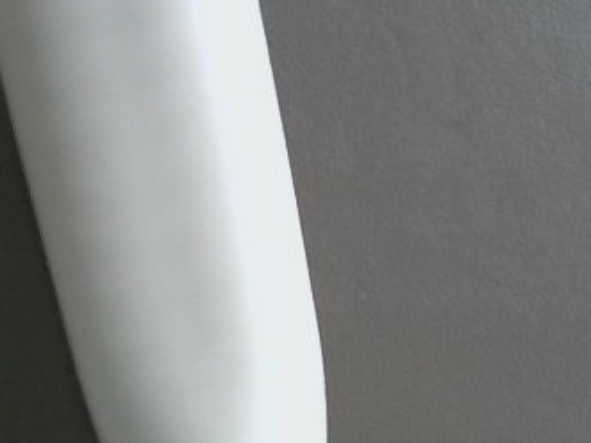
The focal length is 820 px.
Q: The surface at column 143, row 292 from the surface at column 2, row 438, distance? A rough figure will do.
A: 9 centimeters
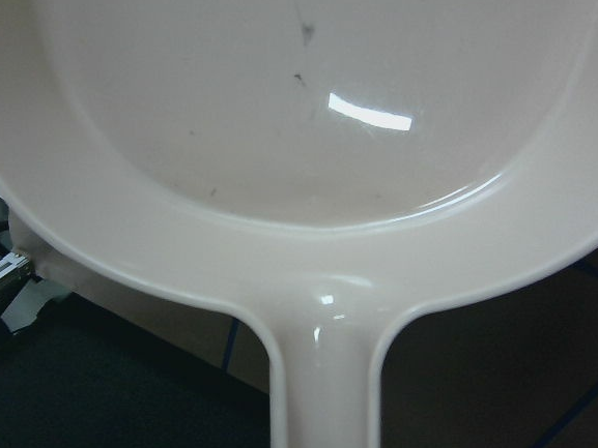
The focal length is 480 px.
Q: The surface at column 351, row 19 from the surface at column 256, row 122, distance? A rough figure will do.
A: 5 centimeters
